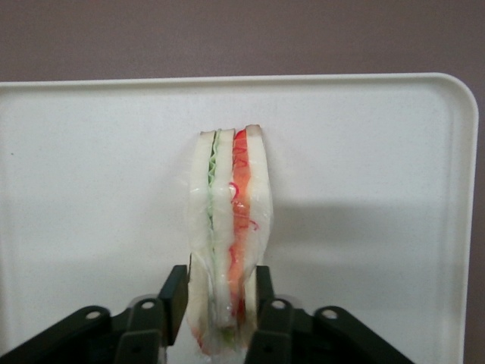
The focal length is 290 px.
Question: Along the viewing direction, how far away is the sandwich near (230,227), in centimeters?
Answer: about 16.4 cm

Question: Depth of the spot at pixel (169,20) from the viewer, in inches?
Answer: about 8.7 in

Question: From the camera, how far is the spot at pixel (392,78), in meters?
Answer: about 0.220 m

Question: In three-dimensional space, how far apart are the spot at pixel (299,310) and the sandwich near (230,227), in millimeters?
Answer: about 60 mm

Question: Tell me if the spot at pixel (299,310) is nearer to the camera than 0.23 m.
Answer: yes

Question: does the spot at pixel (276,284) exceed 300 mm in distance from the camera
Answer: no

